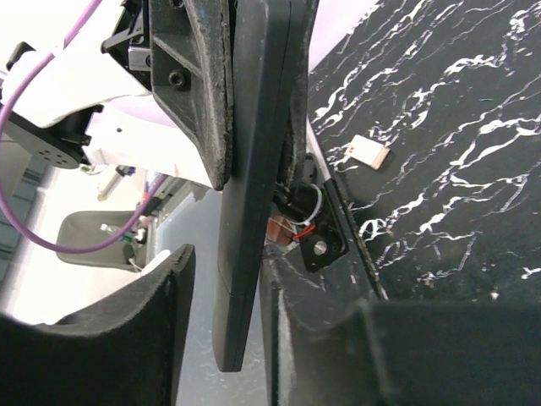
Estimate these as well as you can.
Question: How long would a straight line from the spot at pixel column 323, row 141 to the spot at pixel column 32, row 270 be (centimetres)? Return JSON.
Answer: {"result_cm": 196.6}

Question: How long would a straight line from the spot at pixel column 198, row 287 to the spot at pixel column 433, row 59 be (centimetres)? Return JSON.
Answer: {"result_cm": 55.1}

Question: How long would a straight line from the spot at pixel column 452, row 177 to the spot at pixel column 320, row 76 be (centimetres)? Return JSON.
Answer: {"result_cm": 34.8}

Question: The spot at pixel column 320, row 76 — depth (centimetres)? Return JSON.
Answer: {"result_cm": 67.6}

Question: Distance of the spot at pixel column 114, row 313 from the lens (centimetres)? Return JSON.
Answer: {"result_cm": 7.4}

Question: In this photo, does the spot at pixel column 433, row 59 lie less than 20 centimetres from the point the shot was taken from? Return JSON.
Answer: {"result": false}

